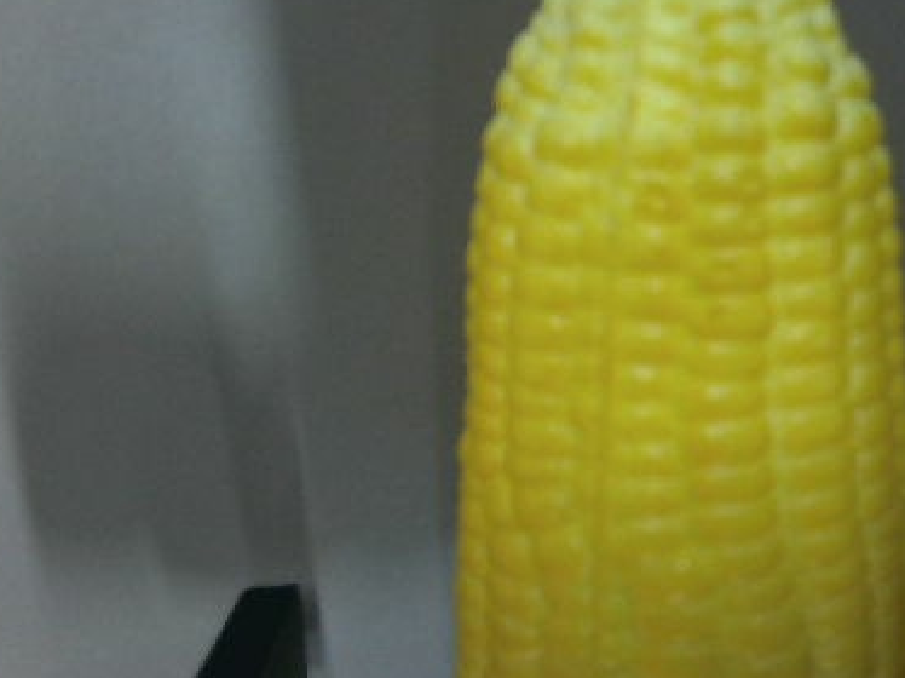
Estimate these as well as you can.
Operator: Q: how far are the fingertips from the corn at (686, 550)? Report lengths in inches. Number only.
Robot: 2.2
